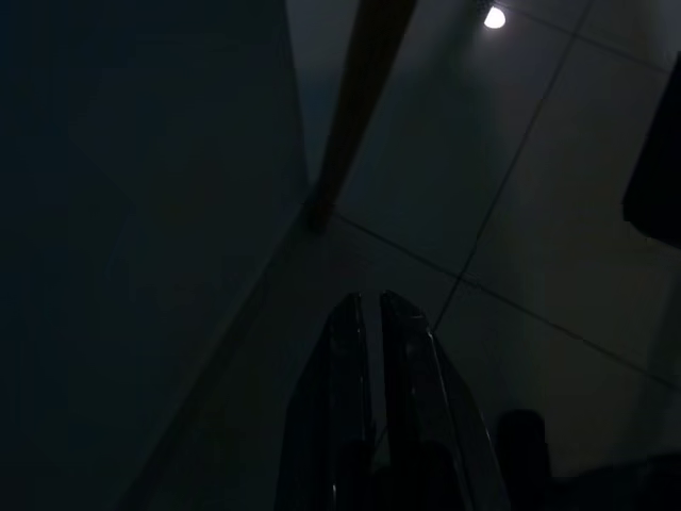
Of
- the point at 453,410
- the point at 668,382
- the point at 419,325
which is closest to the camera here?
the point at 453,410

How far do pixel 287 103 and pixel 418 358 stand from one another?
0.43 m

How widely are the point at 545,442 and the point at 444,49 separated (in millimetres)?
759

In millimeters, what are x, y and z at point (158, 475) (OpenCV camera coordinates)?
(-279, 335, 642)

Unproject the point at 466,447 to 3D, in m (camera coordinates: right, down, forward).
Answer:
(0.021, 0.031, 0.069)

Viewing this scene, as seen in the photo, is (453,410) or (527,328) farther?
(527,328)

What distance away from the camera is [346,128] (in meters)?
0.51

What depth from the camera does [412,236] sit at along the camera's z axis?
75.7 centimetres

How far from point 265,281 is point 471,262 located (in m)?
0.36

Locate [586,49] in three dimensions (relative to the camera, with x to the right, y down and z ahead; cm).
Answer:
(52.3, -43.8, 88.7)

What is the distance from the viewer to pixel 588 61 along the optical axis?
88.0cm

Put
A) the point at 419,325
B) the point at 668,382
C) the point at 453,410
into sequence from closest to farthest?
the point at 453,410
the point at 419,325
the point at 668,382

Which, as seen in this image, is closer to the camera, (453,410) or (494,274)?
(453,410)

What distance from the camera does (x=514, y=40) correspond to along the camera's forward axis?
888 mm

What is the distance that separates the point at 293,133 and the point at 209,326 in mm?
273

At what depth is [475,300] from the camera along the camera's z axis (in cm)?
72.8

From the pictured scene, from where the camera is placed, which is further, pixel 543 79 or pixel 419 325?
pixel 543 79

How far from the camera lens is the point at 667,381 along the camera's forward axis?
69.5cm

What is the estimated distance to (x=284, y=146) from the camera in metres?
0.51

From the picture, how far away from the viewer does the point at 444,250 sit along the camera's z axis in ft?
2.47

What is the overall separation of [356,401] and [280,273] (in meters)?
0.67

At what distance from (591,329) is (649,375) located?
116mm

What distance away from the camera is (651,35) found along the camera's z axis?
0.90m
